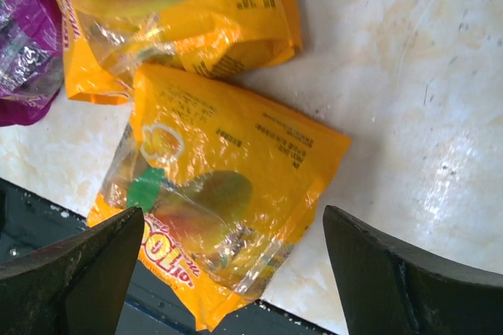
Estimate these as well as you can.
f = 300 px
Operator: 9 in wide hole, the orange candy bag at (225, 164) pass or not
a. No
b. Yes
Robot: b.
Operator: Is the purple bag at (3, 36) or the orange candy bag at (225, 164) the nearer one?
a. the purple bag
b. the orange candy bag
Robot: b.
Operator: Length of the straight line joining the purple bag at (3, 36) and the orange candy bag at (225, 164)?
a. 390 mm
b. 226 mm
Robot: b.
